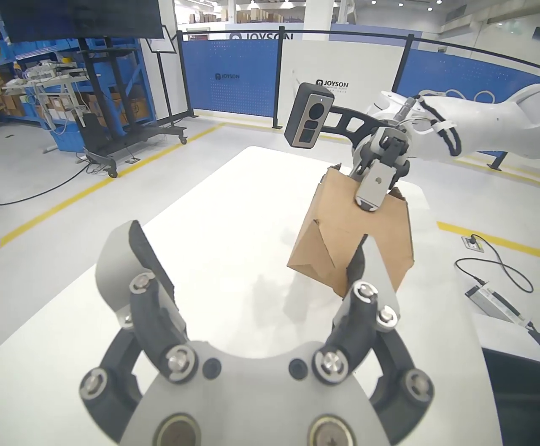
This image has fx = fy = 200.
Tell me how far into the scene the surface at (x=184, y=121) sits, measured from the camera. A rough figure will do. Approx. 126 in
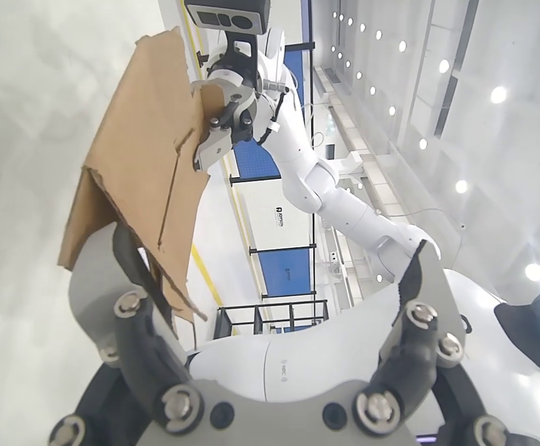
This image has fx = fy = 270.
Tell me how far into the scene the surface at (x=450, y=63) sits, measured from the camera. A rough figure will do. Approx. 157 in
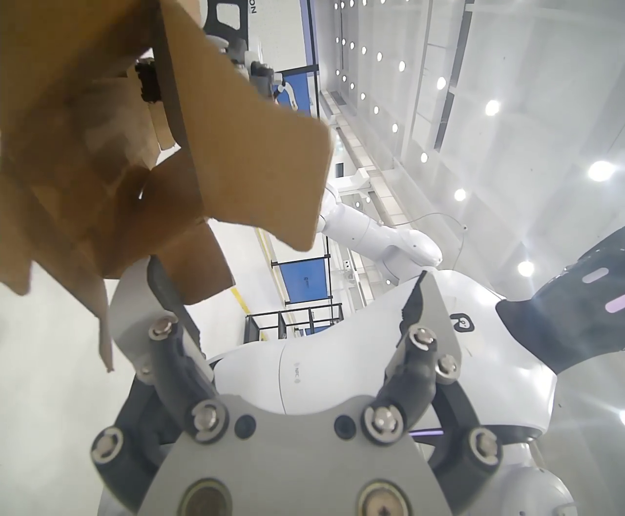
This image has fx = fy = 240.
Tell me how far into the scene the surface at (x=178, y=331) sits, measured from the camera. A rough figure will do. Approx. 3 in
